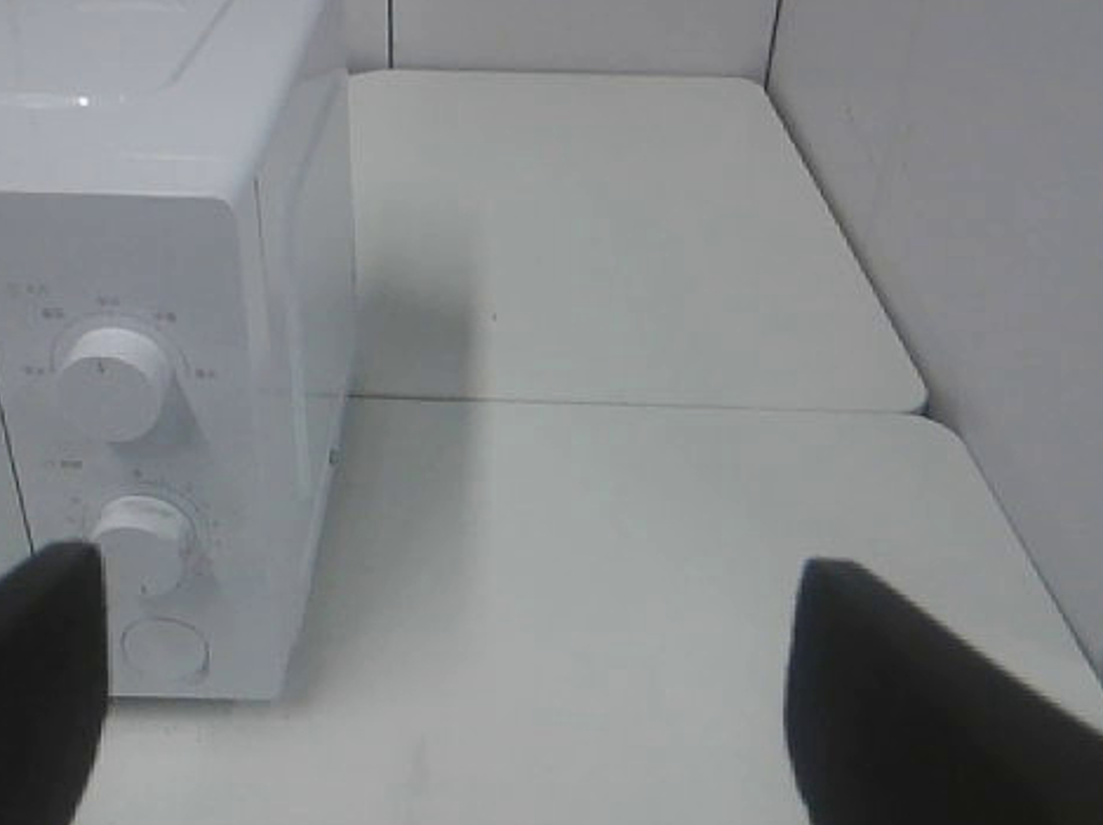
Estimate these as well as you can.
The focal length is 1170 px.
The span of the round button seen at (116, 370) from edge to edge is 35 millimetres.
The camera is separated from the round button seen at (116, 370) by 389 millimetres.
